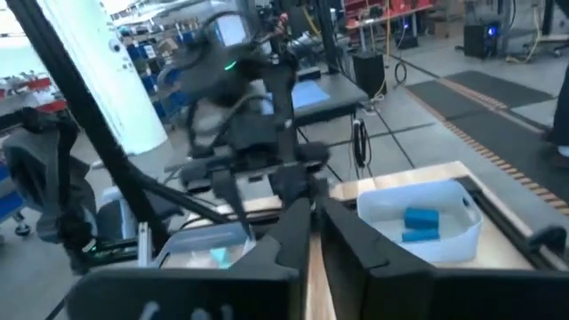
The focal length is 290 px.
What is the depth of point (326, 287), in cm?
51.9
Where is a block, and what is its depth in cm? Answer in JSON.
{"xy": [420, 218], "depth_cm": 56.2}
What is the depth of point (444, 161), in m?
2.278
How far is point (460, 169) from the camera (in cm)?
72.1
